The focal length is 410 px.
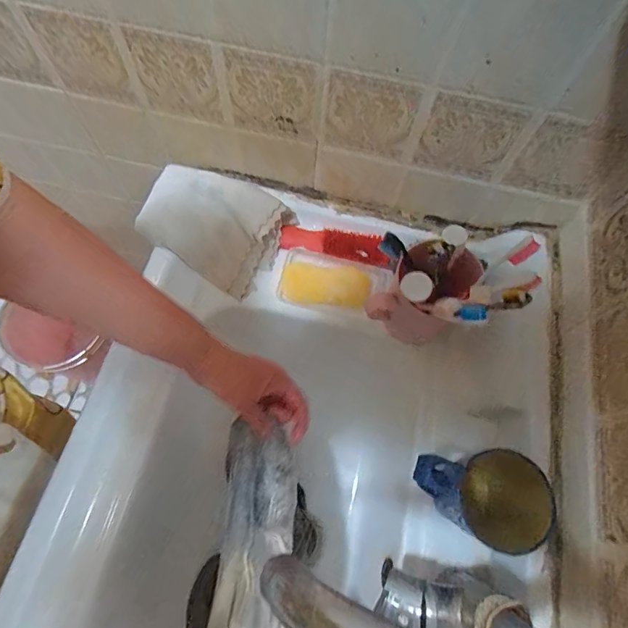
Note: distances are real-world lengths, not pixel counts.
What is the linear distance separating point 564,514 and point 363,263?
0.330 meters

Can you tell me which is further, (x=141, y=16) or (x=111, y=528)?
(x=111, y=528)

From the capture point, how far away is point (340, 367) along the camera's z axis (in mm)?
540

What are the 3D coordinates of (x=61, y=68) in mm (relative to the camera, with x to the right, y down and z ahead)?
(-278, -270, 453)

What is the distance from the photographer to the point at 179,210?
50.7cm

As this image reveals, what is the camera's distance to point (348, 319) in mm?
507

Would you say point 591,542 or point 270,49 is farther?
point 270,49

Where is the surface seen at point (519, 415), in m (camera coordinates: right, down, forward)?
(0.216, 0.106, 0.436)

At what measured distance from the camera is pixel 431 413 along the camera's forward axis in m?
0.503

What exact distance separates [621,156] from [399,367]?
0.305 metres

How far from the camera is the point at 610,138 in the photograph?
14.91 inches

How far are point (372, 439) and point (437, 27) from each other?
450 millimetres

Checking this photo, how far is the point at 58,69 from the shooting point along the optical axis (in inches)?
17.97

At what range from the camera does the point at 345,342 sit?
0.521 m

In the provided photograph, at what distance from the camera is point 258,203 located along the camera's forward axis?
0.510m

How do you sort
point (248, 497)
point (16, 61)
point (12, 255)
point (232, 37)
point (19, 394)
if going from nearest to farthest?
point (12, 255) < point (232, 37) < point (248, 497) < point (16, 61) < point (19, 394)

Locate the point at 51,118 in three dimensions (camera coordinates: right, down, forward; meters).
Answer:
(-0.343, -0.256, 0.539)

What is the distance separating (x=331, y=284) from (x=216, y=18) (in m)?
0.293

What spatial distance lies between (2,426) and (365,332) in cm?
41.4

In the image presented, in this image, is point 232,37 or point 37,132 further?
point 37,132

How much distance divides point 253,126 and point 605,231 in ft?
1.269

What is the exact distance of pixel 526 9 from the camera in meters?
0.360

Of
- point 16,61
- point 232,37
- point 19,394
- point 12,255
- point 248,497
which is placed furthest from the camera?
point 19,394
